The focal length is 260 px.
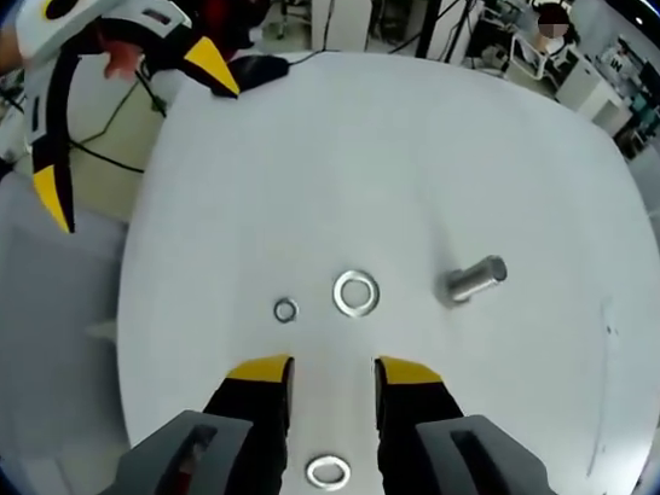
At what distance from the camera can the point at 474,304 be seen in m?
0.191

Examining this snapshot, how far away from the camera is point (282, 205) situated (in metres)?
0.216

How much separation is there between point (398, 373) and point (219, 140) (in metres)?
0.270

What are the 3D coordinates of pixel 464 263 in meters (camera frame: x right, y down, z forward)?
(0.119, 0.014, 0.204)

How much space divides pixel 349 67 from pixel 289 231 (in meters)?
0.272

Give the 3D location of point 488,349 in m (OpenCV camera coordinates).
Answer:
(0.137, 0.087, 0.177)

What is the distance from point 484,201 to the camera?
230mm

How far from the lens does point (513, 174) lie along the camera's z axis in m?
0.249

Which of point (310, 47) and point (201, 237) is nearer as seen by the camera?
point (201, 237)

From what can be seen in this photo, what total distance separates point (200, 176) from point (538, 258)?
14.32 inches

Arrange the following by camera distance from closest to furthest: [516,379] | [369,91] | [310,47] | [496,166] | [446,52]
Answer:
[516,379], [496,166], [369,91], [446,52], [310,47]

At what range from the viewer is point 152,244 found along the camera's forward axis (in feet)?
0.654

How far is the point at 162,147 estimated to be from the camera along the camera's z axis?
0.242m

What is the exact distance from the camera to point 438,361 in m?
0.174

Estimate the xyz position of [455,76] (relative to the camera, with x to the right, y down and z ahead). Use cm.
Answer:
(21.0, -28.4, 32.0)

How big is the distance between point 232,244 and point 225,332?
7.2cm

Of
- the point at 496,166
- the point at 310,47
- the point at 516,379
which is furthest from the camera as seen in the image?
the point at 310,47

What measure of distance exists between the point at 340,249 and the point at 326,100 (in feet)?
0.617

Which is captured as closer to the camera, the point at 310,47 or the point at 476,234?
the point at 476,234

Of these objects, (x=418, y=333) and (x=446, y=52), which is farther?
(x=446, y=52)

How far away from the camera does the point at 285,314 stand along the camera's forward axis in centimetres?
18.4

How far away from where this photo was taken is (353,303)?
0.189 m

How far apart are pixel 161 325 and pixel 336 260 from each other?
15.8 cm
